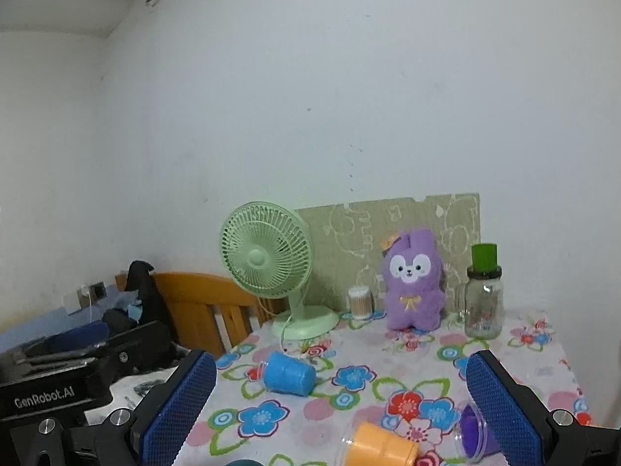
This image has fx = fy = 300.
The green desk fan is fixed in place; which horizontal direction should the orange cup located at [371, 451] be shifted to reach it?
Options: left | right
Answer:
left
When the blue cup located at [281, 374] is moved over to the orange cup located at [371, 451], does it end up farther from the camera or closer to it?
Options: farther | closer
Answer:
closer
If the robot picked up the green desk fan and carried it over to the orange cup located at [371, 451], would it move up or down in the image?
Options: up | down
Answer:
down
